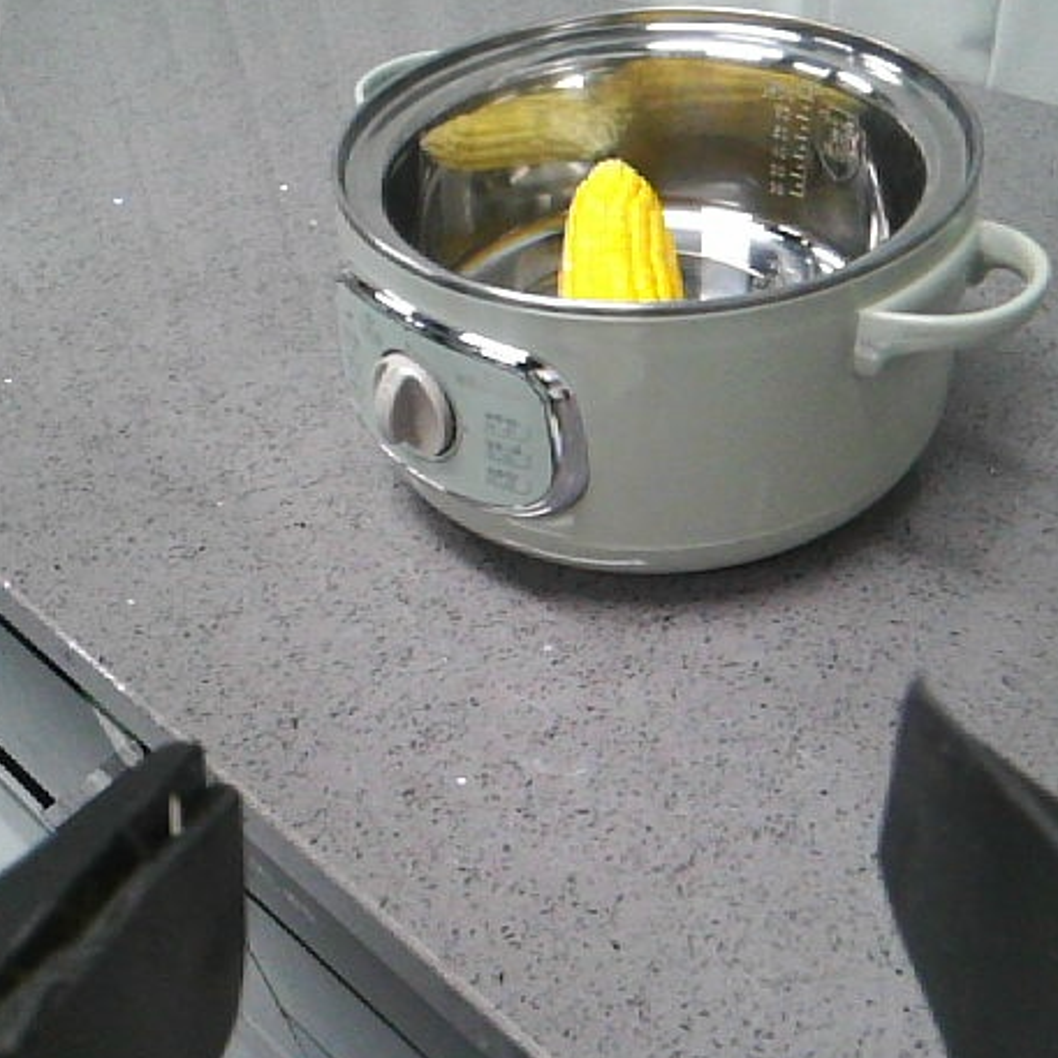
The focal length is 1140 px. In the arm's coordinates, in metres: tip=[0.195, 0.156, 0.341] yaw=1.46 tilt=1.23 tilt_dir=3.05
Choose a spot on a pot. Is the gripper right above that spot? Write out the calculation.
Pot: at (725, 438)
Going straight down, the gripper lands: below the picture
Gap right in the picture ≈ 0.050 m
Gap up in the picture ≈ 0.232 m
Picture right, in the arm's axes = (cos(yaw), sin(yaw)) = (cos(1.46), sin(1.46)) = (0.111, 0.994)
Picture up, in the arm's axes = (-sin(yaw), cos(yaw)) = (-0.994, 0.111)
Move = gap right · picture right + gap up · picture up = 0.050 · (0.111, 0.994) + 0.232 · (-0.994, 0.111) = (-0.225, 0.075) m
Goal = tip + move = (0.195, 0.156) + (-0.225, 0.075) = (-0.030, 0.231) m
Length of the move = √((-0.225)² + 0.075²) = 0.237 m
Lined up (within 0.02 m)? 0.237 ≥ 0.02, so no
